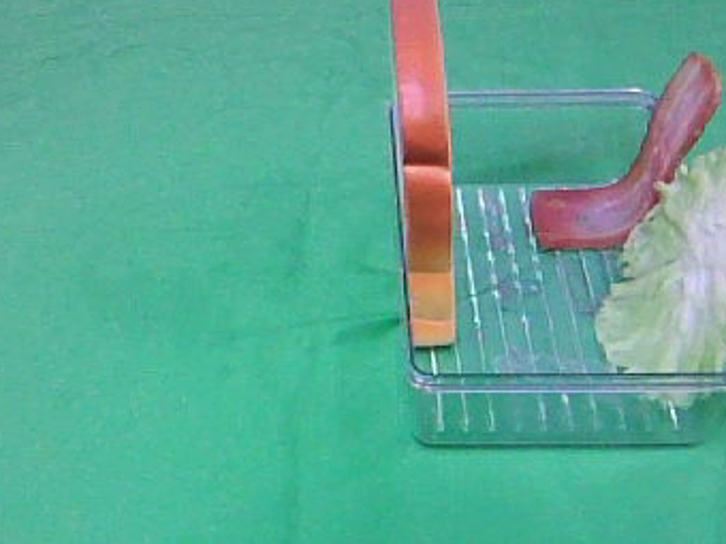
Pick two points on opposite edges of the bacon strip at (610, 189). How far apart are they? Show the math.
True size ≈ 10.3 cm
Endpoints: (546, 246), (720, 92)
Size in the image = √((720 - 546)² + (246 - 92)²) = 232 px
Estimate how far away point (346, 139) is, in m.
0.582
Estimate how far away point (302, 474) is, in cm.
43.4
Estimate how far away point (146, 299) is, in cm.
50.3
